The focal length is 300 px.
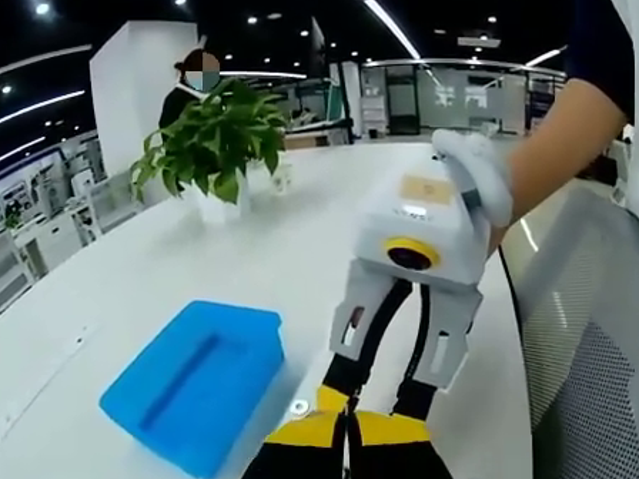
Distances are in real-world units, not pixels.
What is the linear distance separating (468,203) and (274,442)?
134 mm

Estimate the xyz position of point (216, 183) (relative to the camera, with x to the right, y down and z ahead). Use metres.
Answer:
(-0.225, -0.126, 0.622)

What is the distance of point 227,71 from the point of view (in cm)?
473.3

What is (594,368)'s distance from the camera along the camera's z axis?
6.18 inches

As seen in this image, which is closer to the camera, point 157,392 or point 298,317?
point 157,392

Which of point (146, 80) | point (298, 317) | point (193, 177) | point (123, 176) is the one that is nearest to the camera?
point (298, 317)

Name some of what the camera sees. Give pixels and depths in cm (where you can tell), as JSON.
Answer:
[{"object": "grey mesh chair", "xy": [624, 419]}, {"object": "blue container", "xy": [193, 382], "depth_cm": 26.8}]

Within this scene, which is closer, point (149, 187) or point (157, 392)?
point (157, 392)

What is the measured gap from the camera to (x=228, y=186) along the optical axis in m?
0.62

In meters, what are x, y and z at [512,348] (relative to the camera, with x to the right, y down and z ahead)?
(0.196, 0.107, 0.245)

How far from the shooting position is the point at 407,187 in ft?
0.45

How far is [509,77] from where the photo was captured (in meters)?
4.38

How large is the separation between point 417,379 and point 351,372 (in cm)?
4.1

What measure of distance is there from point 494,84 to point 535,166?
242.35 inches

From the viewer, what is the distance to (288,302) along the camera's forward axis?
15.07 inches

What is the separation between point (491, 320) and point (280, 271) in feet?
1.01

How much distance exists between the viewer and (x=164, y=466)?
17.8cm

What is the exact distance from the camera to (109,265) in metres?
0.62
